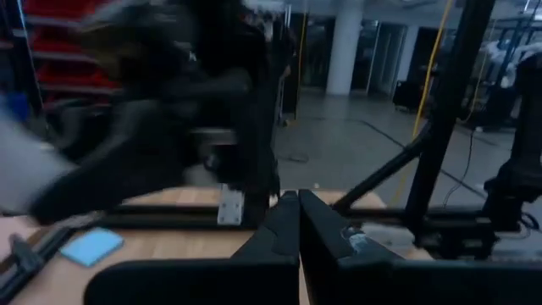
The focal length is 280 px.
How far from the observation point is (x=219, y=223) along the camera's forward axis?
55.2cm

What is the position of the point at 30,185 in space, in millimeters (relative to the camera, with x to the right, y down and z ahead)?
(-117, 15, 131)

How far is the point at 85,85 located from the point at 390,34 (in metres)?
4.837

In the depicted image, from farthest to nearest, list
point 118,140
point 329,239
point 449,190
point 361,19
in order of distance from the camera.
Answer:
point 361,19
point 449,190
point 118,140
point 329,239

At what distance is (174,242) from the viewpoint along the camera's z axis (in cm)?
51.4

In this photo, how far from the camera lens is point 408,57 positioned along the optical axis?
16.470 feet

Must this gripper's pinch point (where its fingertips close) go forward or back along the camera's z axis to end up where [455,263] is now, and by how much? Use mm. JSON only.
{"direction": "back", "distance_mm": 73}

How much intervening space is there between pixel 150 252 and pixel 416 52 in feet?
18.729

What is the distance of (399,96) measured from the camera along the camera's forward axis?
500.7 centimetres

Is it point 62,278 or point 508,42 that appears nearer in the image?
point 62,278

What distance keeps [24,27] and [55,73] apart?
17.63 inches

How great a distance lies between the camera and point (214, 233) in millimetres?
549

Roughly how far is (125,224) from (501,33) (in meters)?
5.288

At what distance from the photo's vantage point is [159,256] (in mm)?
479

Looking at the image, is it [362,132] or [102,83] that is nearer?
[102,83]

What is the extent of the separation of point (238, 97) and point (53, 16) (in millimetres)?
3240

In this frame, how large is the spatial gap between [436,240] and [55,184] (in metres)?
0.663

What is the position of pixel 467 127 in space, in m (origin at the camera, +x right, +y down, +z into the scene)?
(3.081, -0.433, 4.291)

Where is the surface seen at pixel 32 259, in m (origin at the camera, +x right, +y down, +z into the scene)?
(-0.368, 0.161, 0.416)

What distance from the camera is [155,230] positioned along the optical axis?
1.774ft

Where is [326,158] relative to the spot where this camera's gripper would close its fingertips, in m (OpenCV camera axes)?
(0.560, 0.022, 2.813)

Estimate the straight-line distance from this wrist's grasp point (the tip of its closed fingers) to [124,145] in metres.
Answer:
0.102

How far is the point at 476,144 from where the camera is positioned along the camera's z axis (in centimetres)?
381.0

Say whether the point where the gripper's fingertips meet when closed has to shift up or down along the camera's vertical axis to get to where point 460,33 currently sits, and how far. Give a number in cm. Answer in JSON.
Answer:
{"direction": "up", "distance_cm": 22.7}

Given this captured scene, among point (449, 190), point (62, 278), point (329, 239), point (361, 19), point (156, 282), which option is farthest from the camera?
point (361, 19)

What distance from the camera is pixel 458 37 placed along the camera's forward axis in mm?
469

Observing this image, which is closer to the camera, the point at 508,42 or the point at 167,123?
the point at 167,123
